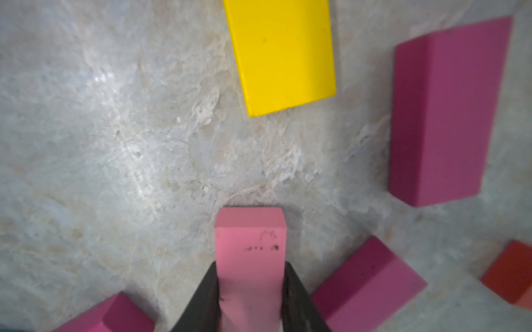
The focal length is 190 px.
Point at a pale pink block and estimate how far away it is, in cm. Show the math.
Pixel: (250, 230)
Edges: (216, 269), (284, 269)
Apparent span = 284 − 216 = 68 px
True span ≈ 2.8 cm
Distance from the camera = focal length × true span / apparent span = 190 × 2.8 / 68 = 7.8 cm
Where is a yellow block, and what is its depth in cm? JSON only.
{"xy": [279, 30], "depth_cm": 5.9}
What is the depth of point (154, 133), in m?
0.078
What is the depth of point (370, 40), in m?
0.074
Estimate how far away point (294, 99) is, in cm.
6.4
